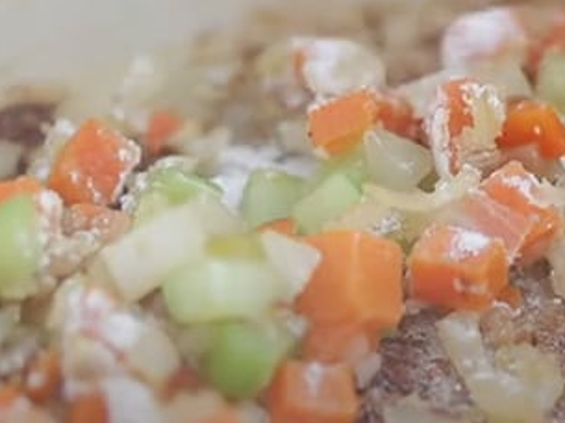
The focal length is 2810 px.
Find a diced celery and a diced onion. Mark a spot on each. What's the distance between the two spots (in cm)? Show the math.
Diced celery: pixel (221, 290), depth ≈ 23.6 cm
Diced onion: pixel (152, 251), depth ≈ 24.0 cm
Gap across the image ≈ 0.7 cm
Depth gap = 24.0 - 23.6 = 0.4 cm
Total distance = sqrt(gap across the image^2 + depth gap^2) = sqrt(0.7^2 + 0.4^2) = 0.8 cm
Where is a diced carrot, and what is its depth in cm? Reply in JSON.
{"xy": [354, 282], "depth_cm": 24.0}
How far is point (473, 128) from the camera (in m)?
0.26
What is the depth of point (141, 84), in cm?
28.2
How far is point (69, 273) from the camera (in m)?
0.25
